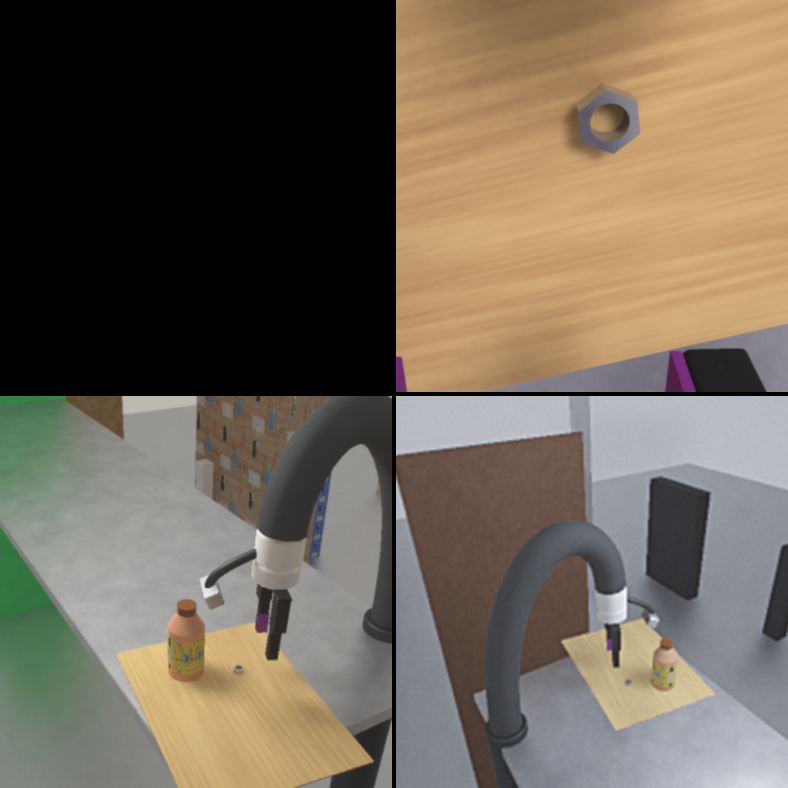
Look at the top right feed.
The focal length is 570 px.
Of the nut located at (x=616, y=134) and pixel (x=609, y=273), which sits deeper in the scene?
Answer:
pixel (x=609, y=273)
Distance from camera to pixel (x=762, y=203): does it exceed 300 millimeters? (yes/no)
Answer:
no
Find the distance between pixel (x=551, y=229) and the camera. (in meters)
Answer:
0.179 meters
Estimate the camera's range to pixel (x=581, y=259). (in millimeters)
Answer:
185 millimeters
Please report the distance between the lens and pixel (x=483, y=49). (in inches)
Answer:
6.0 inches
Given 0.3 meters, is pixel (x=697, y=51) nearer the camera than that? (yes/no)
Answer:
yes
